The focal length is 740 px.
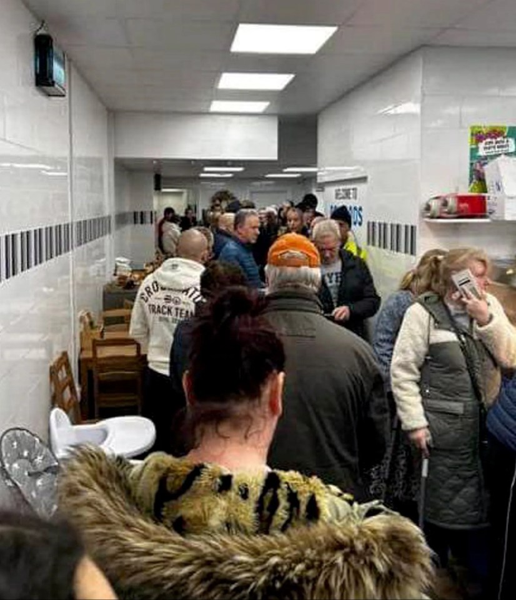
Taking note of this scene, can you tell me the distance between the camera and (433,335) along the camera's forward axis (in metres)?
3.10

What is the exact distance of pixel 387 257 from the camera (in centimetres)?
586

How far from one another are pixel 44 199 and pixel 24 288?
76 centimetres

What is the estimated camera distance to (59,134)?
4.82 m

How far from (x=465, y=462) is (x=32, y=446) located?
5.69 ft

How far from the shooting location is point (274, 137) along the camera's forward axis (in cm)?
859

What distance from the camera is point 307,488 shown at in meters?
1.31

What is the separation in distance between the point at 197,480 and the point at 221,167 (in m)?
12.0

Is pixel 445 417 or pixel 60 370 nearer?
pixel 445 417

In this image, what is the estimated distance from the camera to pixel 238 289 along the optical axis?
156 cm

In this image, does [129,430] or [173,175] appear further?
[173,175]

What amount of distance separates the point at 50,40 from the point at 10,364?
182 centimetres

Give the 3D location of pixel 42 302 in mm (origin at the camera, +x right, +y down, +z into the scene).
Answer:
(-1199, 12, 4137)

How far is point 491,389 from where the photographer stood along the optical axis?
308 centimetres

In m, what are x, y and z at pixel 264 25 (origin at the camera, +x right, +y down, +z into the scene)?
(0.04, -1.59, 4.32)

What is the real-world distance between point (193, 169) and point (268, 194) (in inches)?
322

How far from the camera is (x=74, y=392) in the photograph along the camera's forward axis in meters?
4.91

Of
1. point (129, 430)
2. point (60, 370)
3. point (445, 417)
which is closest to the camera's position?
point (445, 417)

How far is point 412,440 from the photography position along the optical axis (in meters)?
3.15

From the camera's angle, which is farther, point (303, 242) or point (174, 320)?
point (174, 320)

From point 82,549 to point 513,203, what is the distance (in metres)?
4.17

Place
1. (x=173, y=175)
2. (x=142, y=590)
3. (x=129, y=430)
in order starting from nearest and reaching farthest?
1. (x=142, y=590)
2. (x=129, y=430)
3. (x=173, y=175)

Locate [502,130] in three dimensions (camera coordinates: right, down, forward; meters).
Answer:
(1.59, -1.10, 4.84)
